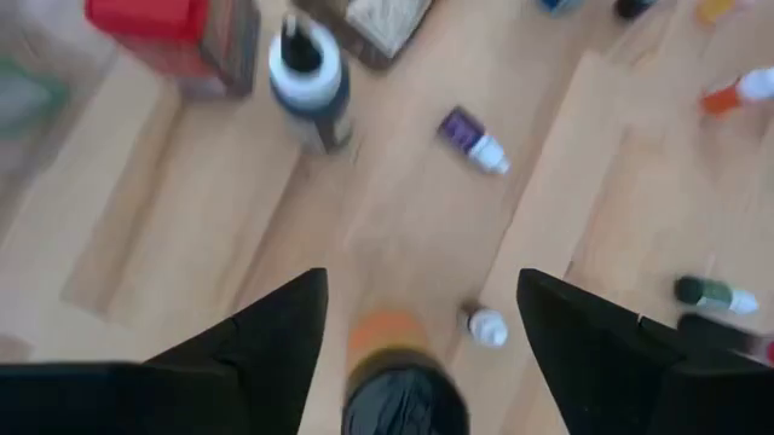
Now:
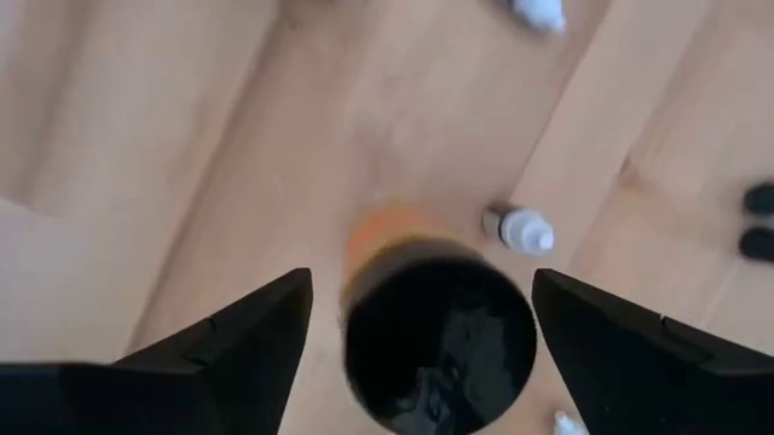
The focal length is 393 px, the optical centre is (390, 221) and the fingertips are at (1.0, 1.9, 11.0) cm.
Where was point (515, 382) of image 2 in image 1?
out of view
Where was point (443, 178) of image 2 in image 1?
[424, 283]
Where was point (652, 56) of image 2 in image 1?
[581, 182]
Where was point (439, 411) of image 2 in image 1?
out of view
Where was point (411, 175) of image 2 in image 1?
[400, 281]
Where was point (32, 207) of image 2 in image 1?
[107, 319]
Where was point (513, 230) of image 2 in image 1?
[477, 327]
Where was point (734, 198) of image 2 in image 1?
[665, 290]
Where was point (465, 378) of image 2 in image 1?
out of view
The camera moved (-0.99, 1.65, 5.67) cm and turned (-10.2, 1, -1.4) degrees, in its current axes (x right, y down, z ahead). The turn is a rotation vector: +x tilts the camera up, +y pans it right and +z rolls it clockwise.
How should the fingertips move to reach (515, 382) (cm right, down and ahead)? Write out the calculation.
Match in image 1: out of view, so can't triangulate
Depth by eye ≈ 9.2 cm
Right of the camera = (x - centre x) · depth / focal length = (515 - 390) · 9.2 / 393 = 2.9 cm
Down from the camera = (y - centre y) · depth / focal length = (382 - 221) · 9.2 / 393 = 3.8 cm
From the fingertips = (right, down, depth) - fingertips = (2.9, 3.8, 9.2) - (1.0, 1.9, 11.0) = (1.9, 1.9, -1.8) cm
Between the fingers? maybe
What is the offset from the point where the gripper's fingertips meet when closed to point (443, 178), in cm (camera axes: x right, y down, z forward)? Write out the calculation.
Match in image 1: (424, 283)
Lens distortion: small
Corrected for the turn = (424, 283) rotated by (10.2, -1, 1.4) degrees = (416, 213)
Parallax in y = 213 - 178 = 35 px
Pixels from centre = 213 - 221 = -8 px
Depth = (focal length · move down - pixels from centre · move ahead) / parallax = (393 · 1.65 - (-8) · 5.67) / 35 = (648.45 - (-45.36)) / 35 = 693.81 / 35 = 19.8 cm
Right of the camera = (x - centre x) · depth / focal length = (443 - 390) · 19.8 / 393 = 2.7 cm
Down from the camera = (y - centre y) · depth / focal length = (178 - 221) · 19.8 / 393 = -2.2 cm
From the fingertips = (right, down, depth) - fingertips = (2.7, -2.2, 19.8) - (1.0, 1.9, 11.0) = (1.7, -4.1, 8.8) cm
Between the fingers? no
